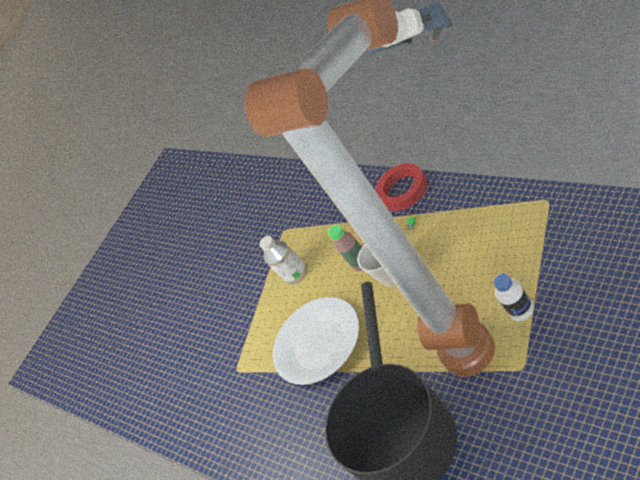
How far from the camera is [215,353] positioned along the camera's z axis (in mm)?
1925

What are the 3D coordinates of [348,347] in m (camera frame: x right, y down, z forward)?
(0.056, 0.211, 1.720)

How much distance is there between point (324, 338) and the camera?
1.781m

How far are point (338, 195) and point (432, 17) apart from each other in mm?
403

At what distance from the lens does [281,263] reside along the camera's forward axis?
73.54 inches

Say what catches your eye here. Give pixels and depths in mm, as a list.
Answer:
- plate [315, 340]: 1790 mm

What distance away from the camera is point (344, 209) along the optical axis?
128.4 cm

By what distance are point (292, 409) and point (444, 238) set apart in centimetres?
45.7

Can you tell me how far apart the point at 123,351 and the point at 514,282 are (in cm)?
100.2

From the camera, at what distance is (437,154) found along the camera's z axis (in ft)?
9.605

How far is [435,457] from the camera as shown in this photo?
143.8 centimetres

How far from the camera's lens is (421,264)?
4.583 ft

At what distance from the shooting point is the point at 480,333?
155.6cm

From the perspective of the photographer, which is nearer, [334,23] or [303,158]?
[303,158]

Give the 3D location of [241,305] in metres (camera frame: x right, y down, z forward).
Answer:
(-0.176, 0.147, 1.973)

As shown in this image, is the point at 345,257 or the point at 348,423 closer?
the point at 348,423

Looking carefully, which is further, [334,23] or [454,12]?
[454,12]

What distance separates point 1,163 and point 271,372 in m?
3.240
